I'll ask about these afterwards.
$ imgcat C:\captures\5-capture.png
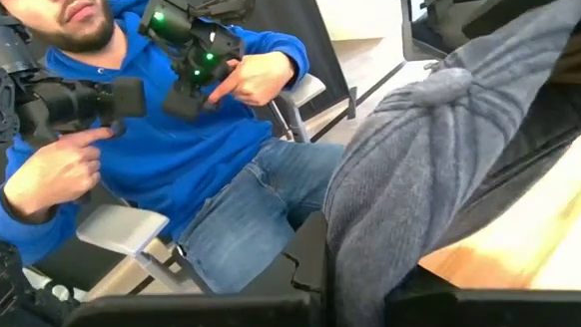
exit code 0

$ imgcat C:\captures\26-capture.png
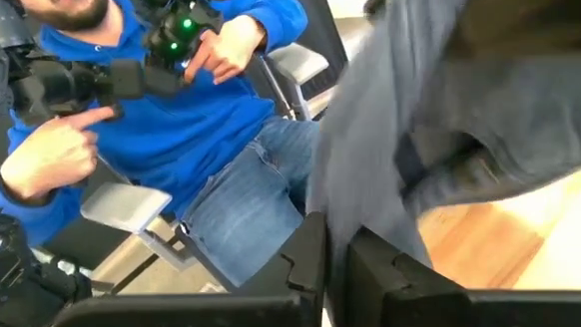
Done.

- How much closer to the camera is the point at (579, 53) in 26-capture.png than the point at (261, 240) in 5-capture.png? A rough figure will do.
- 57 centimetres
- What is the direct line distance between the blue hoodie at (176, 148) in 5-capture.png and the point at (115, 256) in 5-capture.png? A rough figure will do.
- 148 centimetres
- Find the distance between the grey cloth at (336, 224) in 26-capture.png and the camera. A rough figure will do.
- 9 centimetres
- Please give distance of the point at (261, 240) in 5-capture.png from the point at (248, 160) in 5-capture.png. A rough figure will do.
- 22 centimetres
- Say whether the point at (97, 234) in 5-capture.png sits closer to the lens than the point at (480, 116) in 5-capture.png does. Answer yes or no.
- no
